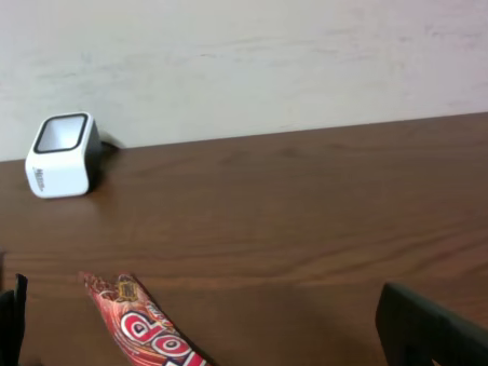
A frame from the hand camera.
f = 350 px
> If the robot clears objects from right to left in the image, which does it pick first, the scanner or the red snack bar?
the red snack bar
> Rebuilding this photo as paper cutout layers, should the red snack bar be placed behind the scanner?
no
> Hit the red snack bar from its right side, as seen in the image: would it move toward the picture's middle?
no
> If this image loads line by line from the bottom up, which of the scanner or the red snack bar appears on screen first?
the red snack bar
> Hand placement for shoving the scanner away from the gripper: right or left side of it, from the camera's view?
right
